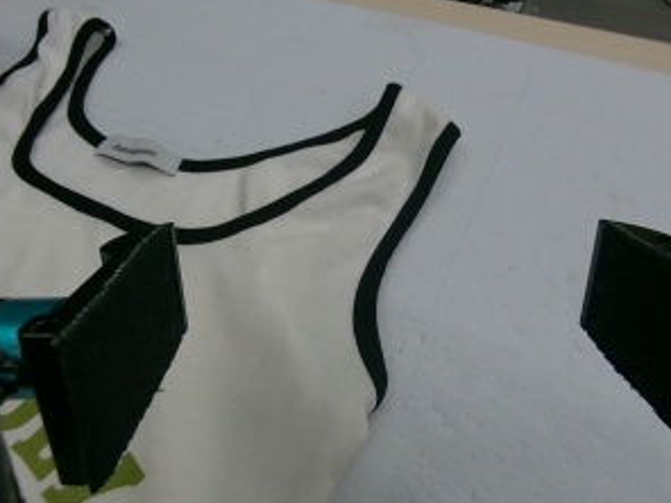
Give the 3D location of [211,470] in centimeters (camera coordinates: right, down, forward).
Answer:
(-4.2, 7.5, 16.9)

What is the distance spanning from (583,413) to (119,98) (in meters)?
0.308

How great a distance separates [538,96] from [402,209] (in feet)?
0.451

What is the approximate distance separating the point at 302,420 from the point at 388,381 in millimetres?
36

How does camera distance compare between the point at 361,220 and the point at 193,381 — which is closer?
the point at 193,381

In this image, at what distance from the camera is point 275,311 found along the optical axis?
209 mm

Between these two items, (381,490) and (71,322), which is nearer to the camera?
(71,322)

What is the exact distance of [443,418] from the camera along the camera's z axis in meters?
0.180

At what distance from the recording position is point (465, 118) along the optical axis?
0.966 ft

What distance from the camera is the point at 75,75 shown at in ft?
1.076

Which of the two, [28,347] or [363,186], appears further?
[363,186]

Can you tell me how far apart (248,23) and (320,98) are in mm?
117

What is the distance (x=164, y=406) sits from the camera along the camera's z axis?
0.183 metres

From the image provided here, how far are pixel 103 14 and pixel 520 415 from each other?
0.413 metres

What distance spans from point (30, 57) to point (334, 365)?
321mm

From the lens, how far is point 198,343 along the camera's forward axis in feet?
0.655

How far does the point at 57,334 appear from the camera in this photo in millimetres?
63

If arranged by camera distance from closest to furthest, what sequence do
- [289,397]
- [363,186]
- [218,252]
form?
[289,397]
[218,252]
[363,186]

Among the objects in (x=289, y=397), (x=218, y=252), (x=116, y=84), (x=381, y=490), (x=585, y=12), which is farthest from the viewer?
(x=585, y=12)

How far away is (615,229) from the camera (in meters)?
0.092

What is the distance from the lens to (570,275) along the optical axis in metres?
0.220

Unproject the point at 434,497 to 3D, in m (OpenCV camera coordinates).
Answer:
(0.032, 0.081, 0.162)

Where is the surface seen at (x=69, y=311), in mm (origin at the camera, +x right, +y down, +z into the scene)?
(-37, 8, 69)
